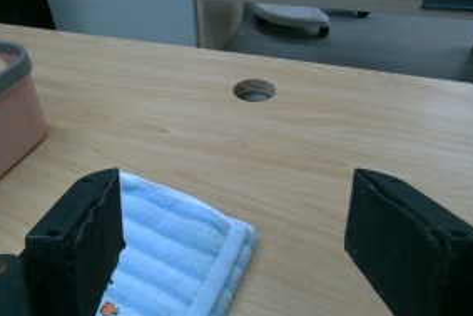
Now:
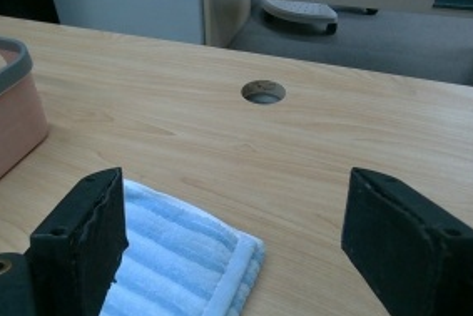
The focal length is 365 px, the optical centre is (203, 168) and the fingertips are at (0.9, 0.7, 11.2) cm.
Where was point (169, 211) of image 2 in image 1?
[165, 201]
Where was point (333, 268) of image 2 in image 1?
[322, 251]
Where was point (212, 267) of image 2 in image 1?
[206, 251]
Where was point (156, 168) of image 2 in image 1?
[152, 163]
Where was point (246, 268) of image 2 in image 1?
[239, 252]
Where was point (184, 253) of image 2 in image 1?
[180, 239]
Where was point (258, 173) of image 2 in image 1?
[249, 165]
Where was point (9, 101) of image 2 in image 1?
[9, 102]
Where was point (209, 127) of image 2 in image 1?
[203, 124]
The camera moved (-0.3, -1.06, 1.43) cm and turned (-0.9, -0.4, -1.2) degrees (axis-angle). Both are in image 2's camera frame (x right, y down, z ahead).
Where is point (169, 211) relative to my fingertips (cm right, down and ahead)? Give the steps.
In image 1: (165, 201)
Lens distortion: small
Corrected for the turn = (165, 201) rotated by (0.9, 0.4, 1.2) degrees = (167, 194)
Shift in y = 194 − 211 = -17 px
Pixels from centre = 194 − 168 = 26 px
Depth = (focal length × move down − pixels from centre × move ahead) ÷ shift = (365 × (-1.06) − 26 × 1.43) ÷ (-17) = (-386.9 − 37.18) ÷ (-17) = -424.08 ÷ (-17) = 24.9 cm
Right of the camera = (x − centre x) × depth ÷ focal length = (169 − 203) × 24.9 ÷ 365 = -2.3 cm
Down from the camera = (y − centre y) × depth ÷ focal length = (211 − 168) × 24.9 ÷ 365 = 2.9 cm
From the fingertips = (right, down, depth) − fingertips = (-2.3, 2.9, 24.9) − (0.9, 0.7, 11.2) = (-3.2, 2.2, 13.7) cm
Would closing now pinch that exact spot? no
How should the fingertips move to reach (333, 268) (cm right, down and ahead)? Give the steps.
In image 1: (322, 251)
Lens distortion: small
Corrected for the turn = (322, 251) rotated by (0.9, 0.4, 1.2) degrees = (323, 248)
Shift in y = 248 − 268 = -20 px
Pixels from centre = 248 − 168 = 80 px
Depth = (focal length × move down − pixels from centre × move ahead) ÷ shift = (365 × (-1.06) − 80 × 1.43) ÷ (-20) = (-386.9 − 114.4) ÷ (-20) = -501.3 ÷ (-20) = 25.1 cm
Right of the camera = (x − centre x) × depth ÷ focal length = (333 − 203) × 25.1 ÷ 365 = 8.9 cm
Down from the camera = (y − centre y) × depth ÷ focal length = (268 − 168) × 25.1 ÷ 365 = 6.9 cm
From the fingertips = (right, down, depth) − fingertips = (8.9, 6.9, 25.1) − (0.9, 0.7, 11.2) = (8.0, 6.2, 13.9) cm
Would closing now pinch that exact spot? no
